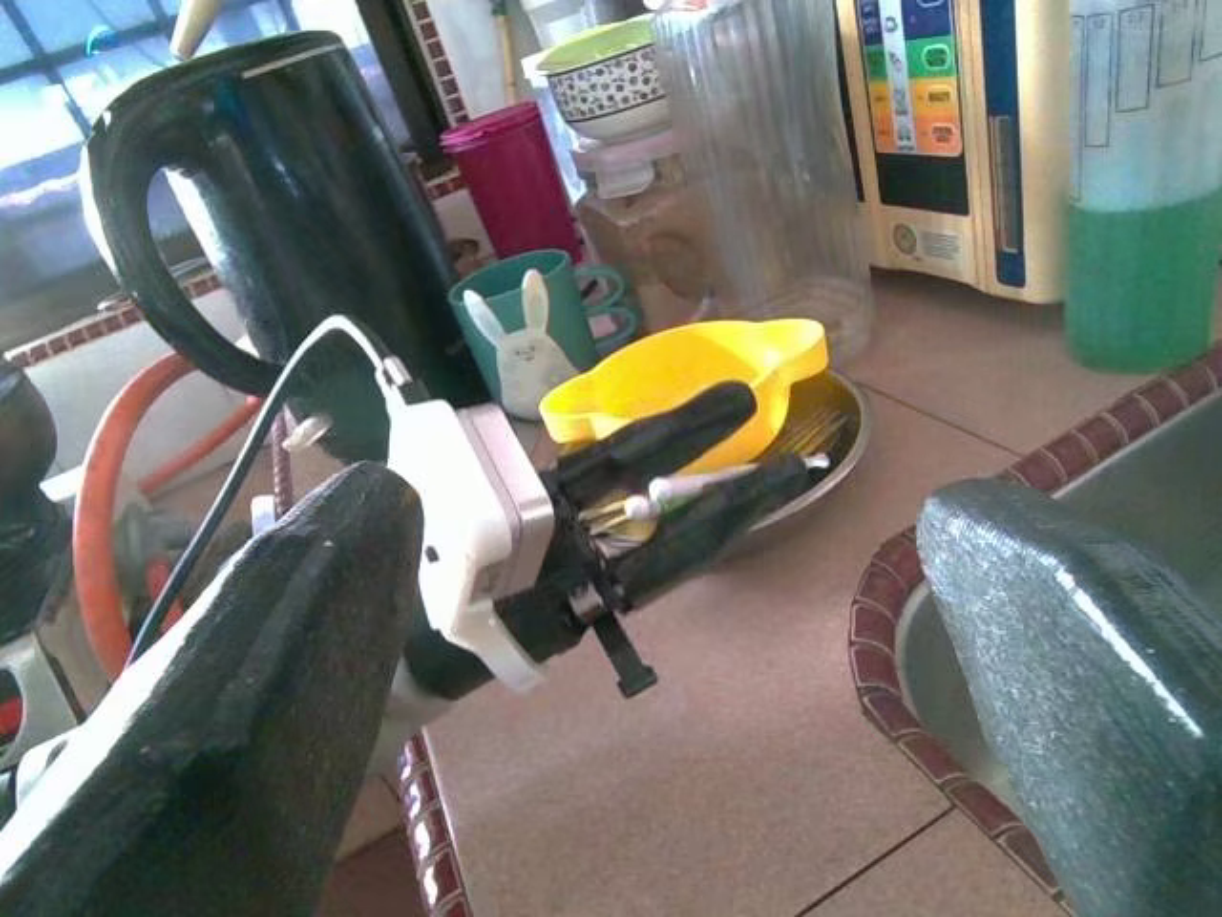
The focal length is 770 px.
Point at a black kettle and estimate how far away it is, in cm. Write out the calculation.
Pixel: (312, 220)
Opposite edges: (133, 295), (426, 203)
Apparent size = √((426 - 133)² + (295 - 203)²) = 307 px
Real size ≈ 18.9 cm
Distance = focal length · real size / apparent size = 770 · 18.9 / 307 = 47.4 cm
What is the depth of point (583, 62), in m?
0.462
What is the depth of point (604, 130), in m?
0.475
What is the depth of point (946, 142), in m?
0.408
